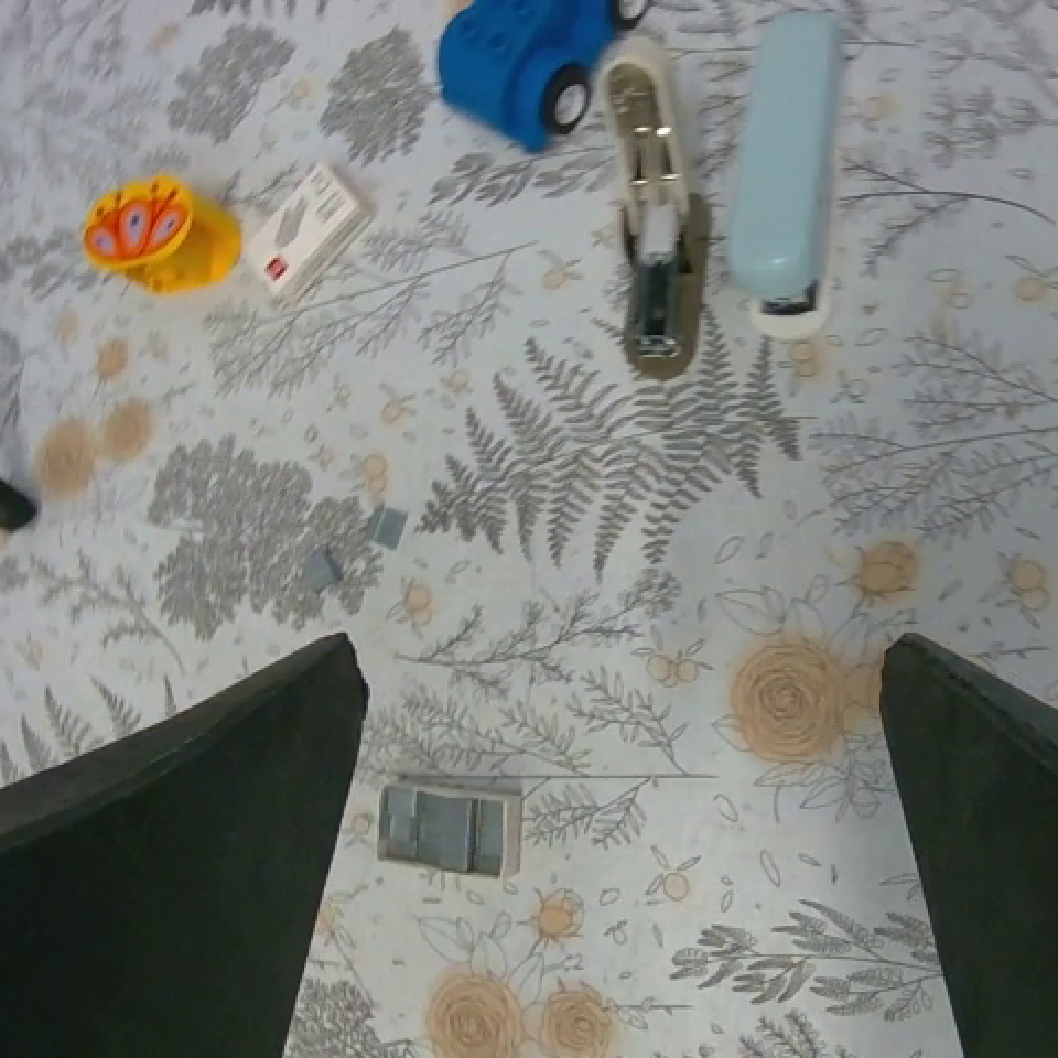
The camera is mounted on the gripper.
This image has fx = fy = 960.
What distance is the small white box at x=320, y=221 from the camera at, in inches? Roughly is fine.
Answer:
16 in
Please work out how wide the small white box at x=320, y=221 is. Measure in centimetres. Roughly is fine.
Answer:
3 cm
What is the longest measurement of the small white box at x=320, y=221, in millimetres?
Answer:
55 mm
